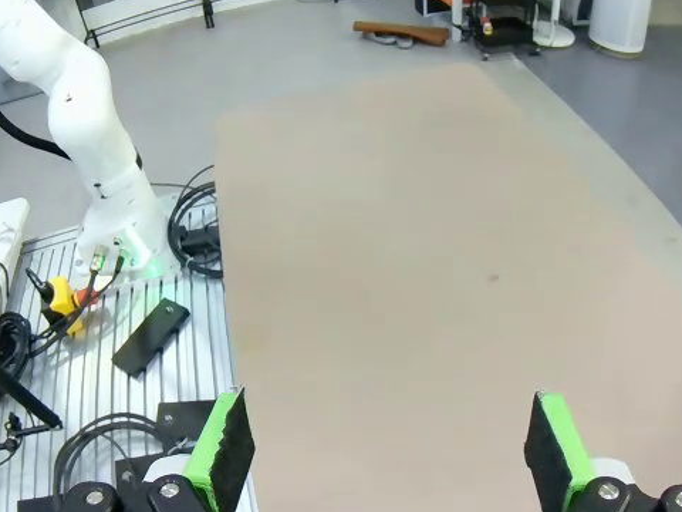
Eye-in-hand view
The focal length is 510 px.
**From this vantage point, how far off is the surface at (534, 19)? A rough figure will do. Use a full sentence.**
Along the camera's viewing axis, the surface at (534, 19) is 116 inches out.

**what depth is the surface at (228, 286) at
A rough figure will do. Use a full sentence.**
The picture puts the surface at (228, 286) at a depth of 28 inches.

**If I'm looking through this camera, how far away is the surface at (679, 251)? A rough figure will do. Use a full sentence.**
The z-distance from the camera to the surface at (679, 251) is 70 inches.

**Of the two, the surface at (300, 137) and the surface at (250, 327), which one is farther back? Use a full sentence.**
Of the pair the surface at (300, 137) and the surface at (250, 327), the one farther out is the surface at (300, 137).

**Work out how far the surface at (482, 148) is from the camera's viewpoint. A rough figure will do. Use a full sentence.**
The distance from the camera to the surface at (482, 148) comes out to 34 inches.

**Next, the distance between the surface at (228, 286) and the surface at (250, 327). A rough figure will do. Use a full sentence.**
distance from the surface at (228, 286) to the surface at (250, 327) is roughly 3 inches

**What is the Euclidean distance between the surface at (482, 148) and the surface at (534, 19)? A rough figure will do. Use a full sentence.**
The 3D distance between the surface at (482, 148) and the surface at (534, 19) comes to 106 inches.

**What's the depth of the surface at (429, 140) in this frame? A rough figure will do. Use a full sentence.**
Seen from the camera, the surface at (429, 140) lies at a depth of 35 inches.

